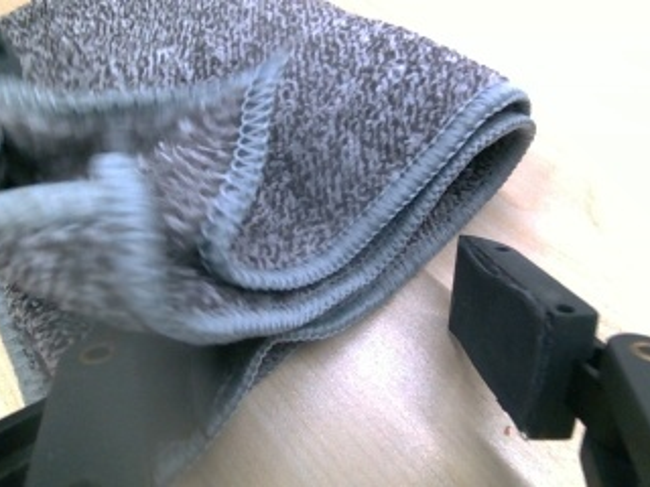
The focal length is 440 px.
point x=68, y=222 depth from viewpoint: 2.8 inches.
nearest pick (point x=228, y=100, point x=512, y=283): Point x=512, y=283.
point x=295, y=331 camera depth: 3.1 inches.
